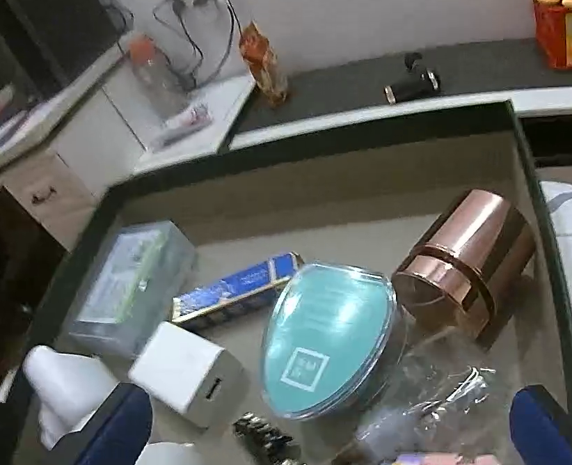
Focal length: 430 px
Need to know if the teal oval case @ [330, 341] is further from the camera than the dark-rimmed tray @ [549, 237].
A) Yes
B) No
A)
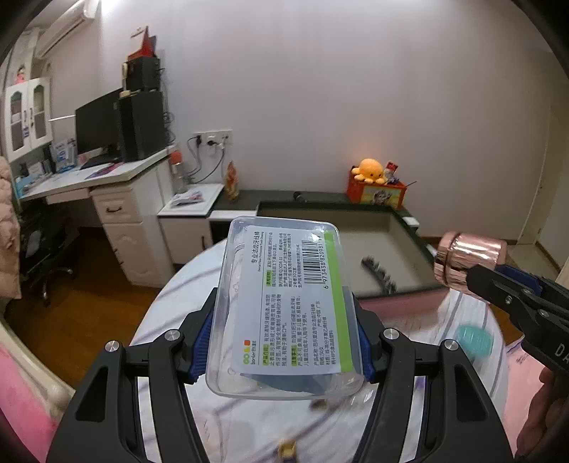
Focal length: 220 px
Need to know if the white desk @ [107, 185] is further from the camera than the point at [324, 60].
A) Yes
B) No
B)
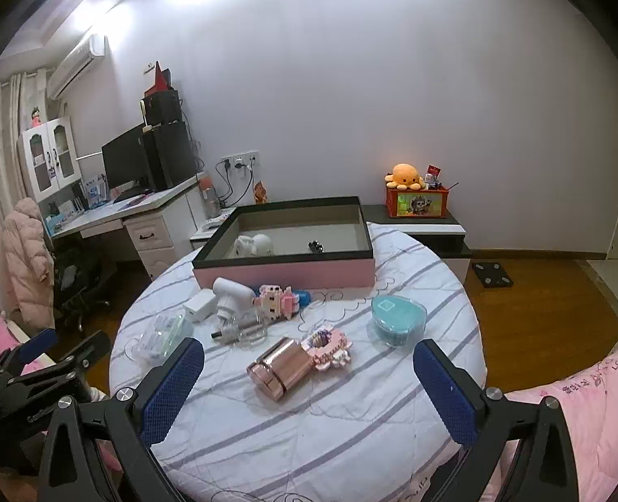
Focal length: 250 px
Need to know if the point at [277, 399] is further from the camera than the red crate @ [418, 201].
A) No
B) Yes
A)
